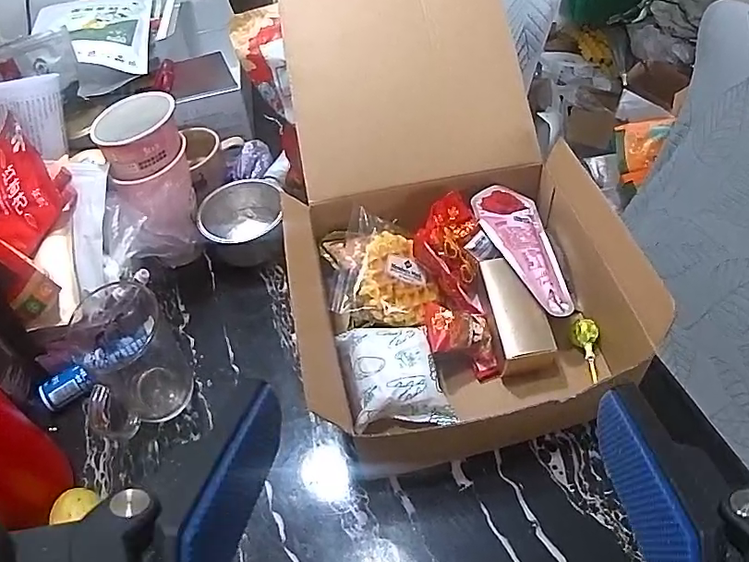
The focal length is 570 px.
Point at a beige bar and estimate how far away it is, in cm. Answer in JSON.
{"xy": [515, 320], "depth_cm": 46.1}
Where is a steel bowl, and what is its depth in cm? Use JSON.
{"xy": [240, 218], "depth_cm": 59.2}
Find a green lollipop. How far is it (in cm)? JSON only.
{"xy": [585, 329], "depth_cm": 48.1}
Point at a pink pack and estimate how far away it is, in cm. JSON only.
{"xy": [525, 241], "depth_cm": 50.7}
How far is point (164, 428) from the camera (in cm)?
43.7
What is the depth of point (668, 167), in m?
0.756
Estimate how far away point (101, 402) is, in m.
0.448
